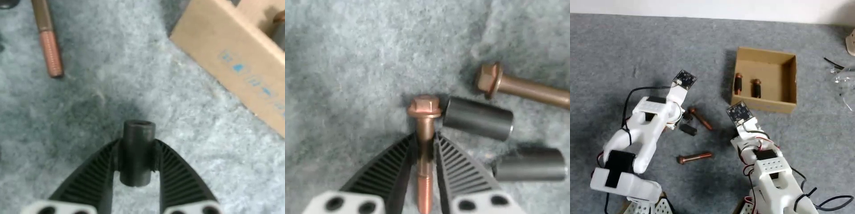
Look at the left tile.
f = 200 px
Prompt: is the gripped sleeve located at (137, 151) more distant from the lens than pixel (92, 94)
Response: No.

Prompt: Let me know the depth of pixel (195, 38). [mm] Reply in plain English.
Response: The range from the camera to pixel (195, 38) is 126 mm.

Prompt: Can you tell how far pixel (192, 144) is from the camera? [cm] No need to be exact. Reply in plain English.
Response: The estimated depth of pixel (192, 144) from the camera is 14 cm.

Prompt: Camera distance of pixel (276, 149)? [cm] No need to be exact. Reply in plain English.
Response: Pixel (276, 149) sits 15 cm from the camera.

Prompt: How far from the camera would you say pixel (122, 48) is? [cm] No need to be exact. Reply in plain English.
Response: In camera coordinates, pixel (122, 48) has a depth of 14 cm.

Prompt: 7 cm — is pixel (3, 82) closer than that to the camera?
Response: No.

